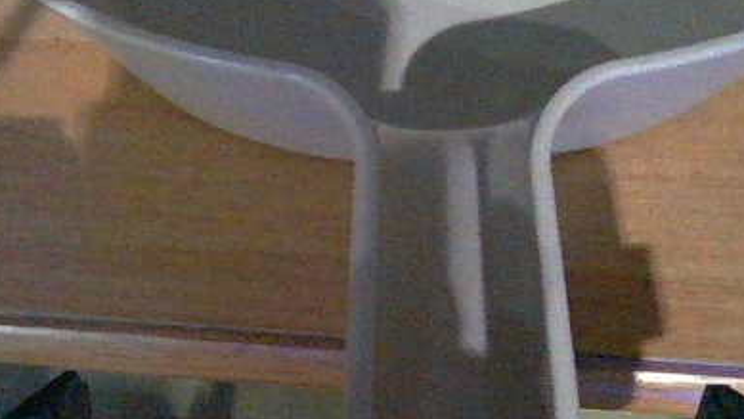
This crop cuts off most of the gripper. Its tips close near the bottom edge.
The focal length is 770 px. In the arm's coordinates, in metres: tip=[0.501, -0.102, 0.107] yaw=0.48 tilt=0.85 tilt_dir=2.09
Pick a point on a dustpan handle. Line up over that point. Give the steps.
Dustpan handle: pixel (459, 349)
Going straight down, the gripper lands at: (391, 406)
Error right in the image ≈ 0.011 m
Error up in the image ≈ 0.010 m
Image right, in the arm's axes = (cos(yaw), sin(yaw)) = (cos(0.48), sin(0.48)) = (0.887, 0.462)
Image up, in the arm's axes = (-sin(yaw), cos(yaw)) = (-0.462, 0.887)
Move = error right * image right + error up * image up = 0.011 * (0.887, 0.462) + 0.010 * (-0.462, 0.887) = (0.005, 0.014) m
Goal = tip + move = (0.501, -0.102) + (0.005, 0.014) = (0.506, -0.088) m
Length of the move = sqrt(0.005^2 + 0.014^2) = 0.015 m
Lined up before moving (within 0.02 m)? 0.015 < 0.02, so yes
